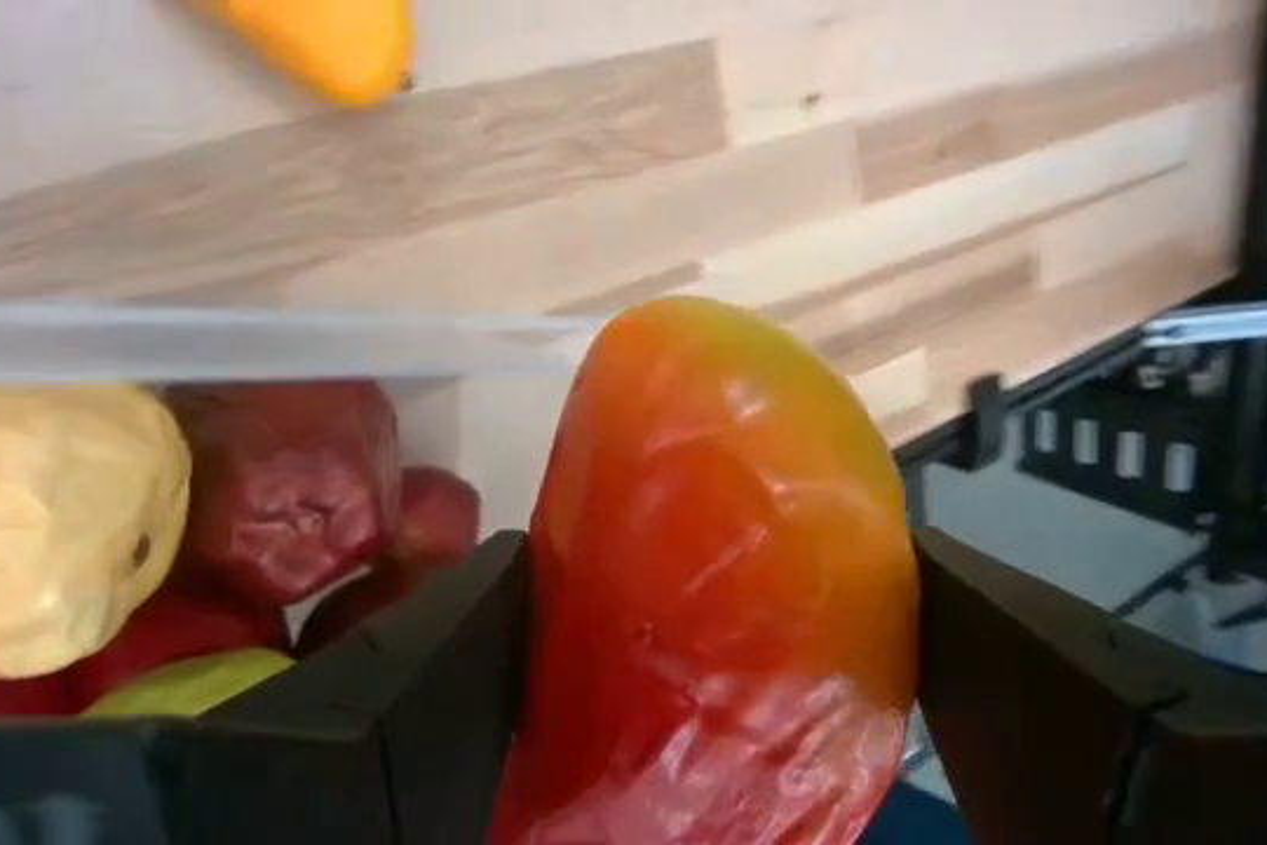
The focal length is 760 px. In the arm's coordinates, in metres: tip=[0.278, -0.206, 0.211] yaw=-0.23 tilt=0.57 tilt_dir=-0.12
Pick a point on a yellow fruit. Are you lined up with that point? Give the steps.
Yellow fruit: at (22, 522)
Spot straight below the gripper: (718, 563)
Gap right in the image: about -0.092 m
Gap up in the image: about -0.009 m, after correcting for the viewing angle (in raw pixels, the point is above the landing spot)
Image right, in the arm's axes = (cos(yaw), sin(yaw)) = (cos(-0.23), sin(-0.23)) = (0.974, -0.228)
Image up, in the arm's axes = (-sin(yaw), cos(yaw)) = (0.228, 0.974)
Move = gap right * image right + gap up * image up = -0.092 * (0.974, -0.228) + (-0.009) * (0.228, 0.974) = (-0.092, 0.012) m
Goal = tip + move = (0.278, -0.206) + (-0.092, 0.012) = (0.186, -0.194) m
Distance to move = sqrt((-0.092)^2 + 0.012^2) = 0.093 m
Lined up (within 0.02 m)? 0.093 >= 0.02, so no
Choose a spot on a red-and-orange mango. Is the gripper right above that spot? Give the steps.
Red-and-orange mango: at (714, 576)
Spot straight below the gripper: (718, 563)
Gap right in the image: about -0.012 m
Gap up in the image: about 0.007 m
Image right, in the arm's axes = (cos(yaw), sin(yaw)) = (cos(-0.23), sin(-0.23)) = (0.974, -0.228)
Image up, in the arm's axes = (-sin(yaw), cos(yaw)) = (0.228, 0.974)
Move = gap right * image right + gap up * image up = -0.012 * (0.974, -0.228) + 0.007 * (0.228, 0.974) = (-0.010, 0.010) m
Goal = tip + move = (0.278, -0.206) + (-0.010, 0.010) = (0.268, -0.196) m
Distance to move = sqrt((-0.010)^2 + 0.010^2) = 0.014 m
Lined up (within 0.02 m)? 0.014 < 0.02, so yes
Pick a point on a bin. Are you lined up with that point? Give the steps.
Bin: at (247, 343)
Spot straight below the gripper: (718, 563)
Gap right in the image: about -0.040 m
Gap up in the image: about 0.002 m
Image right, in the arm's axes = (cos(yaw), sin(yaw)) = (cos(-0.23), sin(-0.23)) = (0.974, -0.228)
Image up, in the arm's axes = (-sin(yaw), cos(yaw)) = (0.228, 0.974)
Move = gap right * image right + gap up * image up = -0.040 * (0.974, -0.228) + 0.002 * (0.228, 0.974) = (-0.039, 0.011) m
Goal = tip + move = (0.278, -0.206) + (-0.039, 0.011) = (0.239, -0.195) m
Distance to move = sqrt((-0.039)^2 + 0.011^2) = 0.041 m
Lined up (within 0.02 m)? 0.041 >= 0.02, so no
